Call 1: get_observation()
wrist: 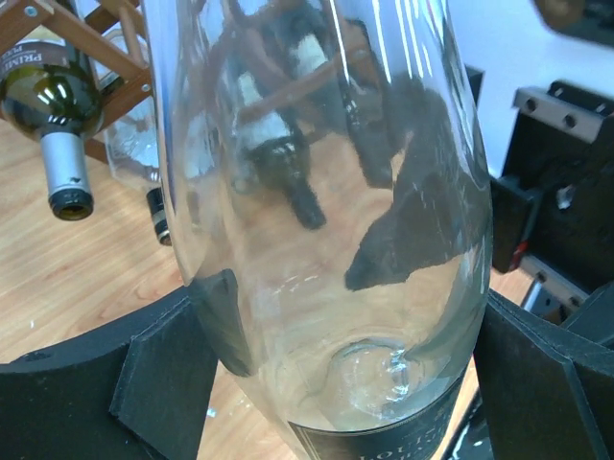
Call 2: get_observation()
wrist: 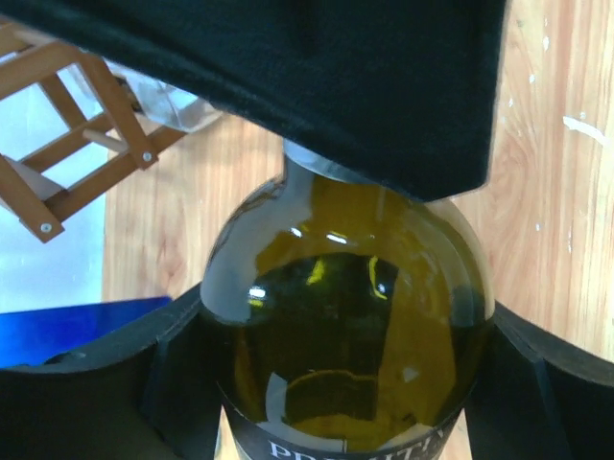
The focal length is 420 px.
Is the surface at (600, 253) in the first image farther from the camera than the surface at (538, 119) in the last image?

no

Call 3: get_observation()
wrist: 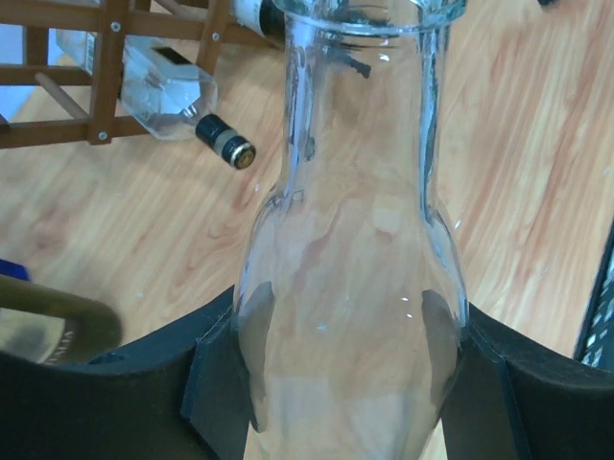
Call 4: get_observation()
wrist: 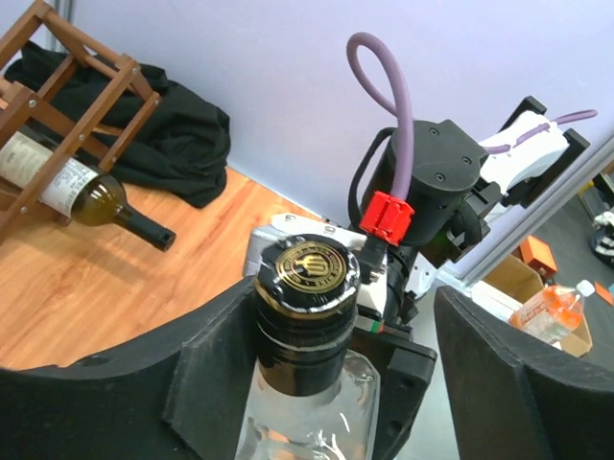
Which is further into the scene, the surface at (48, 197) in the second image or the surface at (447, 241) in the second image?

the surface at (48, 197) in the second image

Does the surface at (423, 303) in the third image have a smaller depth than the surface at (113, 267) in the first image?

yes

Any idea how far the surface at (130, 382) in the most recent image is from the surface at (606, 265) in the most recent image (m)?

4.739 meters

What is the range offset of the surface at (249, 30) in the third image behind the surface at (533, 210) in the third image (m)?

0.084 meters

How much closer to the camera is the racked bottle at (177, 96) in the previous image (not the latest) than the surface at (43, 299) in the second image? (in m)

0.176 meters

